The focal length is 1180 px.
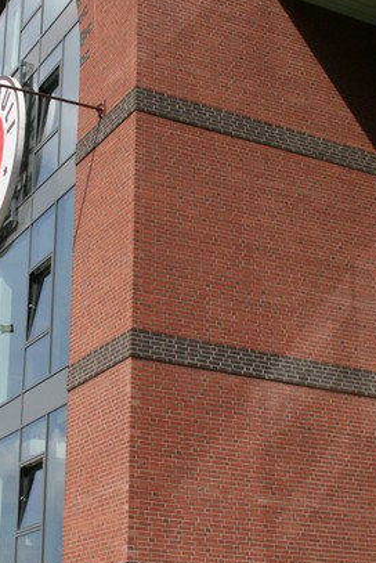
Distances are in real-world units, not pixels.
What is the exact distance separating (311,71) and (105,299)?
18.2 ft

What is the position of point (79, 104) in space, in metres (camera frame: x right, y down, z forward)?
(-1.70, -2.77, 18.45)

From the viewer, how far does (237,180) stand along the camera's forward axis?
18.0m

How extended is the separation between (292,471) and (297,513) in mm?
617

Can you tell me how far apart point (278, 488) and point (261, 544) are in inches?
33.9

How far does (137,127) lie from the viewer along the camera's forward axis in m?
17.2

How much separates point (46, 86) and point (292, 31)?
4814mm

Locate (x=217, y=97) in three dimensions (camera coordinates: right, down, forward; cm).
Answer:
(45, -281, 1823)

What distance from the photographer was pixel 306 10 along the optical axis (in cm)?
2000

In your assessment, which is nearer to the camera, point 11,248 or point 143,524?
point 143,524

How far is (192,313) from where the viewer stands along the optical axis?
55.3 feet

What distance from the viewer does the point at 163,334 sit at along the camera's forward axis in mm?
16454

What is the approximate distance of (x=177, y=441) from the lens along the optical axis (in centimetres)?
1606

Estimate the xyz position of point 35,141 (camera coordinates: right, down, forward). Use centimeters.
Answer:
(-283, -259, 2177)

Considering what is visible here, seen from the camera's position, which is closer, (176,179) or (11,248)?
(176,179)

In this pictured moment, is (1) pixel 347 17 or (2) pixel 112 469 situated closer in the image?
(2) pixel 112 469

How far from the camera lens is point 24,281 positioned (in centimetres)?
2114

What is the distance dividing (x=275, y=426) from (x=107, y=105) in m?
5.56

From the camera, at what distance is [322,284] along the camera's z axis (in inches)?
730

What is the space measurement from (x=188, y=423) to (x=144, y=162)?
151 inches

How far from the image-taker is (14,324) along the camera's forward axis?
2133 centimetres
